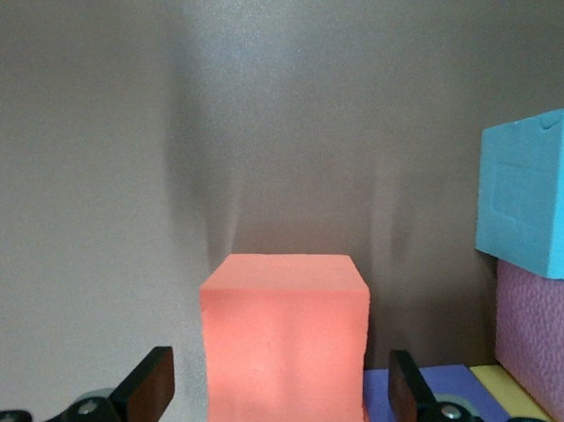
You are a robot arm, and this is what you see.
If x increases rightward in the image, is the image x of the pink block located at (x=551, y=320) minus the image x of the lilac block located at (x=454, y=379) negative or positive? positive
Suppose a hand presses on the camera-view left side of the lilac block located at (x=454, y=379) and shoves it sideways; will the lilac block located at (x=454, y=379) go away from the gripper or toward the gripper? away from the gripper
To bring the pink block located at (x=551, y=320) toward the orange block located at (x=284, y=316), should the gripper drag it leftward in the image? yes
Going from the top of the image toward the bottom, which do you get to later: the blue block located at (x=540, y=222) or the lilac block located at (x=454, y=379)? the lilac block
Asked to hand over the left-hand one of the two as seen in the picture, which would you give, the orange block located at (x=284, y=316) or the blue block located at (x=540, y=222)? the orange block
